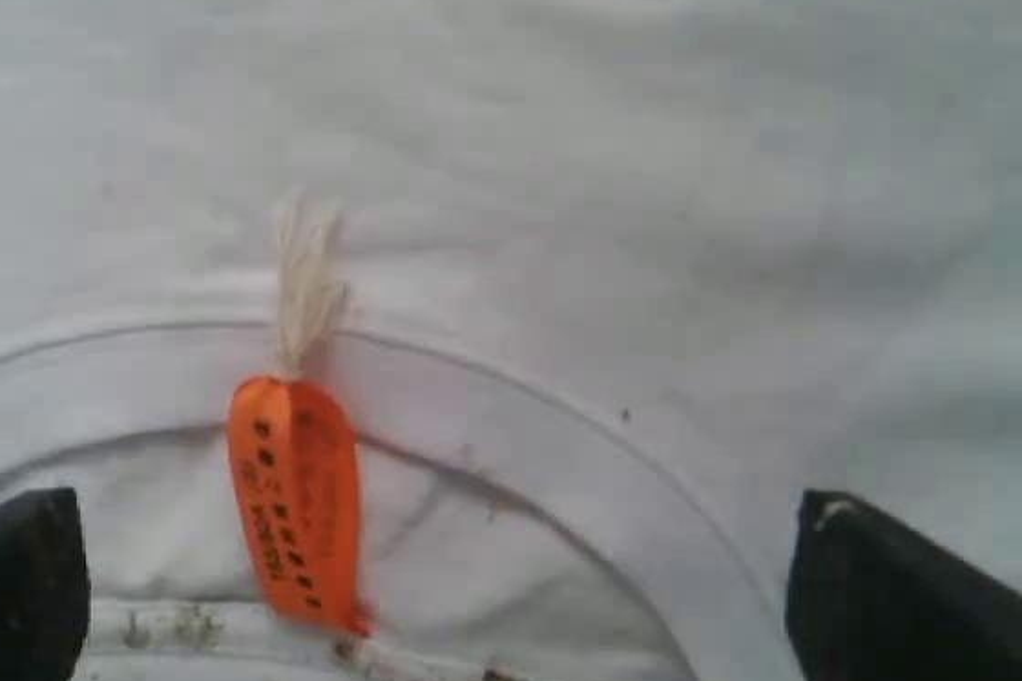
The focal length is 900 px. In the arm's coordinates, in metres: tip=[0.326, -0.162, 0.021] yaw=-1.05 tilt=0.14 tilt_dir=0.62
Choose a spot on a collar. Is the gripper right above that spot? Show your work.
Collar: pixel (457, 413)
Where the gripper would land: (447, 458)
Gap right in the image ≈ 0.001 m
Gap up in the image ≈ 0.008 m
Image right, in the arm's axes = (cos(yaw), sin(yaw)) = (cos(-1.05), sin(-1.05)) = (0.498, -0.867)
Image up, in the arm's axes = (-sin(yaw), cos(yaw)) = (0.867, 0.498)
Move = gap right × image right + gap up × image up = 0.001 × (0.498, -0.867) + 0.008 × (0.867, 0.498) = (0.007, 0.003) m
Target = tip + move = (0.326, -0.162) + (0.007, 0.003) = (0.333, -0.159) m
Length of the move = √(0.007² + 0.003²) = 0.008 m
Lined up (within 0.02 m)? 0.008 < 0.02, so yes
